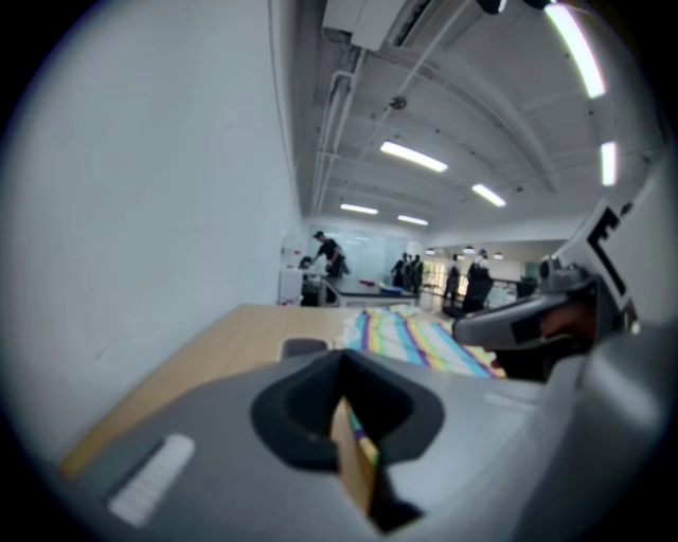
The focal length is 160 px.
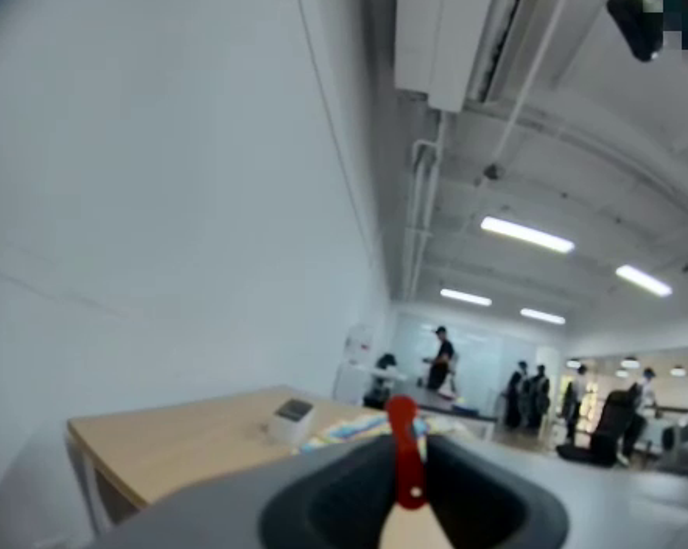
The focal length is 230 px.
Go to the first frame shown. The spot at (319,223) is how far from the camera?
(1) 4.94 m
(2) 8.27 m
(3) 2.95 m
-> (1)
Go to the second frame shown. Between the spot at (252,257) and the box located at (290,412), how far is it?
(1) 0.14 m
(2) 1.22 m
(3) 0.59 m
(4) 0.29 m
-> (3)
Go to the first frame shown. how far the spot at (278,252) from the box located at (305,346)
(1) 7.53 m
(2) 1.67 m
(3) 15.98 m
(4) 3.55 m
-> (2)
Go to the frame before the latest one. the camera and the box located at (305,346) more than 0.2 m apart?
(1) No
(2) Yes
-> (2)
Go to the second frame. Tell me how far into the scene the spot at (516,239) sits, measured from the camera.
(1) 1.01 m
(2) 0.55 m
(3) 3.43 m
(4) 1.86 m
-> (3)
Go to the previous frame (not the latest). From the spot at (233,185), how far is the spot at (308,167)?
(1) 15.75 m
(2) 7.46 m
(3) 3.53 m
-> (3)
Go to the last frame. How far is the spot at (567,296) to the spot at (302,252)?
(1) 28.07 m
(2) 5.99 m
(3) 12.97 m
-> (2)
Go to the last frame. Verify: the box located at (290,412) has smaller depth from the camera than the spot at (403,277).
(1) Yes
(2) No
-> (1)
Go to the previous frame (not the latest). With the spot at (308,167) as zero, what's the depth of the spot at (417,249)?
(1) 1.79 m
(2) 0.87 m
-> (1)
